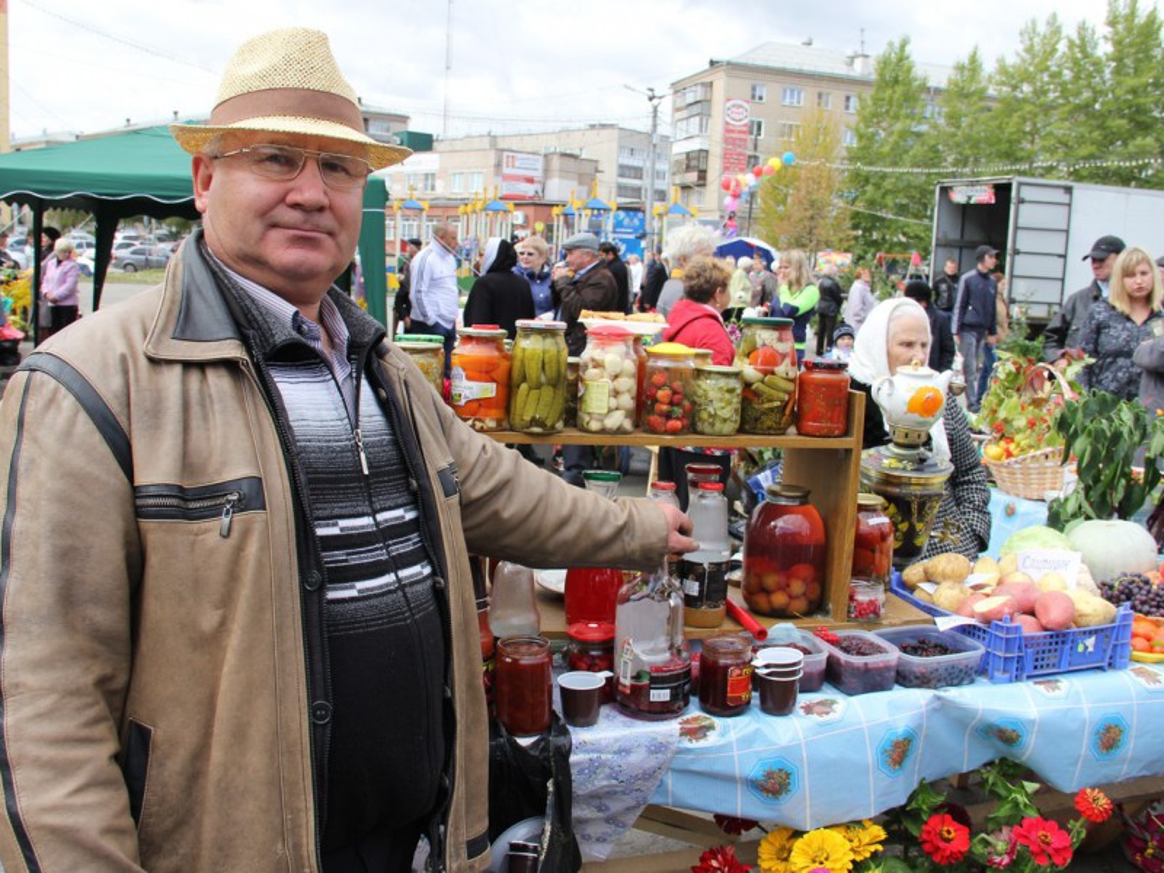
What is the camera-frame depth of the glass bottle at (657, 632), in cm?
223.6
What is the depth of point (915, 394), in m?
2.756
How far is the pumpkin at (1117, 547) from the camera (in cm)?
308.2
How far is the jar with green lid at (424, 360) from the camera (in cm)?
234.6
